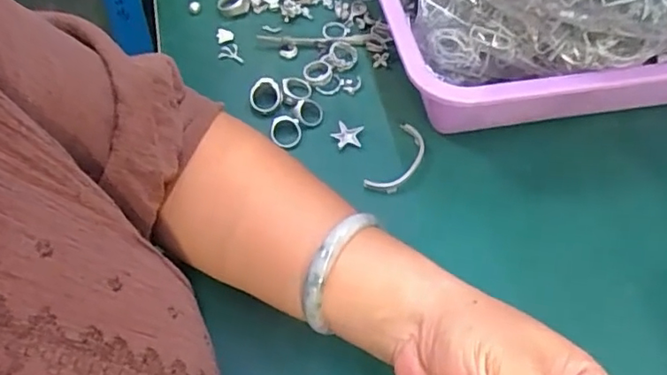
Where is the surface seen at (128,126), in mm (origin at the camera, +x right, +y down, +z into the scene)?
(-100, -30, 279)

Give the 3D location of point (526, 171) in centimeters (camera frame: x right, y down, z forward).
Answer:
(14.4, -1.2, 42.6)

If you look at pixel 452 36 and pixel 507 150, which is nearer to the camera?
pixel 452 36

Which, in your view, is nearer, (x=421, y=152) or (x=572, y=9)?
(x=572, y=9)

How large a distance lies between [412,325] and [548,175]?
0.214m

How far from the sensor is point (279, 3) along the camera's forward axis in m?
0.505

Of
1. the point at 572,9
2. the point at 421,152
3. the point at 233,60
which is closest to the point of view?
the point at 572,9

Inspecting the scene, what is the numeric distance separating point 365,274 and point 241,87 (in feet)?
0.783

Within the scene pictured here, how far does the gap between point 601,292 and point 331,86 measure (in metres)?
0.250

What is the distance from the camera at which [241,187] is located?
307 millimetres

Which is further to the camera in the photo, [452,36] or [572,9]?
[452,36]

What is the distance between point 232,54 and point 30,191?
0.284m

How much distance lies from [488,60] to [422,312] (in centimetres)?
21.0

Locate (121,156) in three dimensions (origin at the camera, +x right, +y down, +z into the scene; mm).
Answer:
(-103, -15, 278)

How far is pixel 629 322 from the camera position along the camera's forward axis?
366 mm

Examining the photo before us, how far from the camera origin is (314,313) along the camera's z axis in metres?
0.290

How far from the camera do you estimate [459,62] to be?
0.401 meters

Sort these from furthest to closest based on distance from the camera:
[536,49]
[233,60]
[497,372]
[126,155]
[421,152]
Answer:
1. [233,60]
2. [421,152]
3. [536,49]
4. [126,155]
5. [497,372]

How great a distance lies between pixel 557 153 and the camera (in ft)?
1.421

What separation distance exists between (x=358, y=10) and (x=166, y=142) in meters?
0.272

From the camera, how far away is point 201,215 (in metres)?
0.312

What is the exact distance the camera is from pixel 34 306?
199 millimetres

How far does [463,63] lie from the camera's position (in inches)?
15.76
